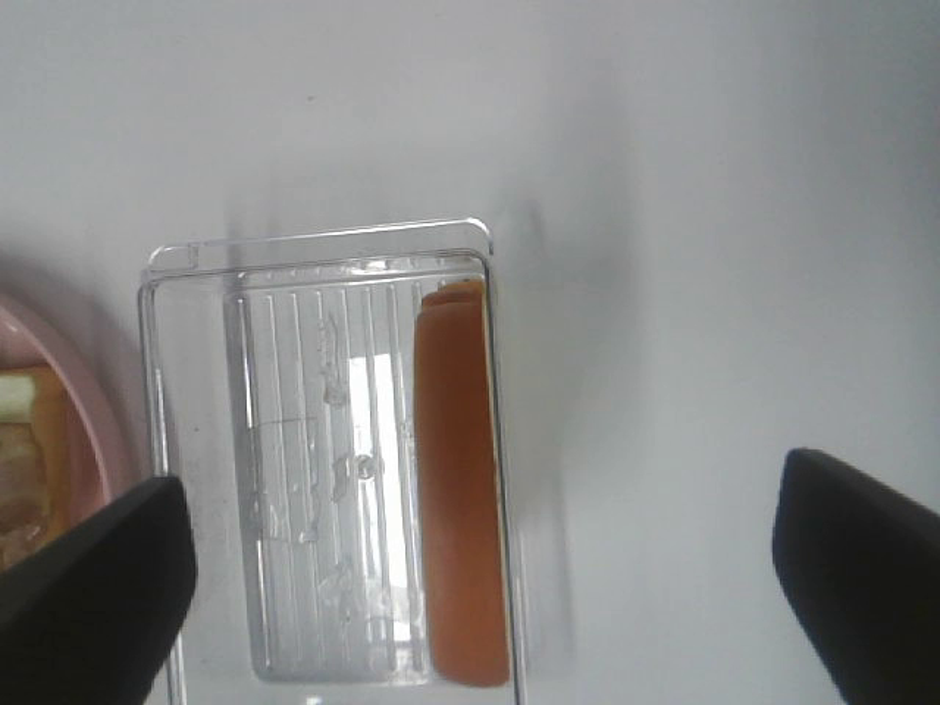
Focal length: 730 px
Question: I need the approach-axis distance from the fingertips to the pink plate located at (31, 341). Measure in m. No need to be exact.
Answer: 0.19 meters

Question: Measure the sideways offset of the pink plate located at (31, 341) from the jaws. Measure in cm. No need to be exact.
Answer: left: 18 centimeters

